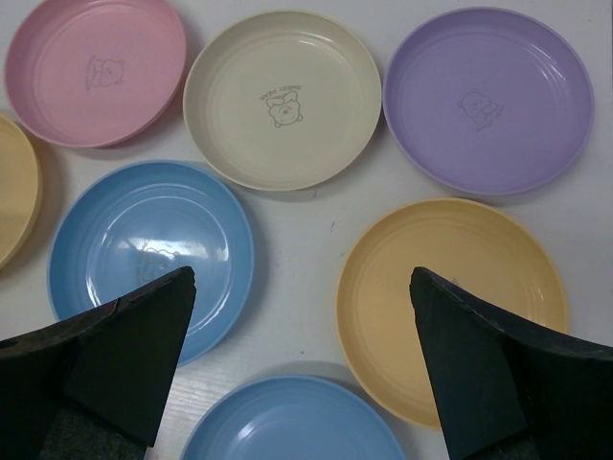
Quick sanity check: the spot at pixel column 143, row 40 more than 20 cm out from the camera? Answer in JSON.
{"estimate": true}
Estimate the distance that separates the cream plate near column 282, row 96 and the spot at pixel column 122, row 146. Answer in cm. Answer in JSON.
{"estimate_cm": 17.8}
Camera distance of the cream plate near column 282, row 96 (cm)? Answer in JSON.
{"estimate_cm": 39.4}
